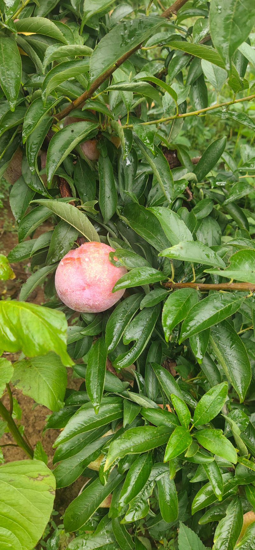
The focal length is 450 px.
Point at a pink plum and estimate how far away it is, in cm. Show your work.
Location: (88, 278)
Edge pixels: (86, 312), (91, 242)
Size in pixels = sqrt((91 - 86)**2 + (312 - 242)**2) = 70 px
True size ~ 6.0 cm
Depth = focal length * true size / size in pixels = 450 * 6.0 / 70 = 38.6 cm
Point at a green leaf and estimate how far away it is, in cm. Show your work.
Location: (232, 356)
Edge pixels: (220, 323), (243, 400)
Size in pixels = sqrt((243 - 220)**2 + (400 - 323)**2) = 80 px
True size ~ 7.0 cm
Depth = focal length * true size / size in pixels = 450 * 7.0 / 80 = 39.4 cm
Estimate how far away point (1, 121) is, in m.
0.406
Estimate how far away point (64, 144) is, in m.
0.387
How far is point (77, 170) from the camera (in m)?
0.448
